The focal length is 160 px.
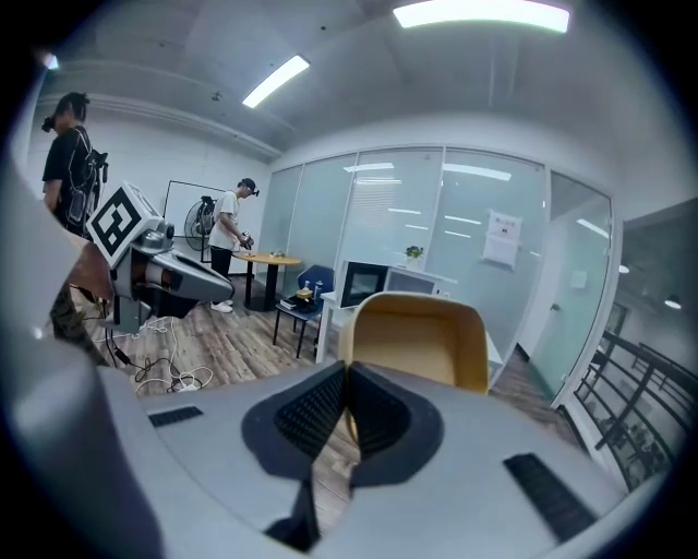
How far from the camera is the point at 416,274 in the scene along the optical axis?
35.34 inches

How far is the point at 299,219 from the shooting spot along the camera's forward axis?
8.052ft

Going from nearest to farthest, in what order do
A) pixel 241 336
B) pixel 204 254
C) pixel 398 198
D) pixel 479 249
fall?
pixel 479 249
pixel 241 336
pixel 398 198
pixel 204 254

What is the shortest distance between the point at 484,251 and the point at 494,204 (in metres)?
0.471

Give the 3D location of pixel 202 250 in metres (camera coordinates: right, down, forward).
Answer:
(-2.151, -0.417, 1.897)

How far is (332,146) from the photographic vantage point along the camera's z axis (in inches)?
82.10

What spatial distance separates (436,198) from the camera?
57.58 inches

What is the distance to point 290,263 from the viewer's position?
202.8 cm

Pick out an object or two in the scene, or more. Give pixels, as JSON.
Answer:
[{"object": "white notice", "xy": [502, 237]}]

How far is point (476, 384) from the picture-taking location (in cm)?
13.3

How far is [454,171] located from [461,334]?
1.909 meters

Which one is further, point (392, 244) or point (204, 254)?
point (204, 254)

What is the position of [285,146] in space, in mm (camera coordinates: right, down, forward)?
(-1321, -2693, 2680)

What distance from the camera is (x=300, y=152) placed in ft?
8.036

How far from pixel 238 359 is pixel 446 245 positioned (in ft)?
7.047

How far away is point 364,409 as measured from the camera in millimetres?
87

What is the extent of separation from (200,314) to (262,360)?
1102 mm

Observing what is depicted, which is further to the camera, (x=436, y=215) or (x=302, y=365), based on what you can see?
(x=436, y=215)
